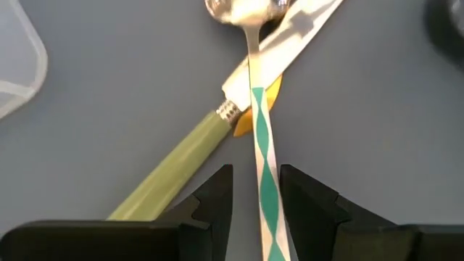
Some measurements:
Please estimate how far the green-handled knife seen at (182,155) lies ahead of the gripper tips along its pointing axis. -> Approximately 11 millimeters.
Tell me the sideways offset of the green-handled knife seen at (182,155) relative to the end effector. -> Left by 36 millimeters.
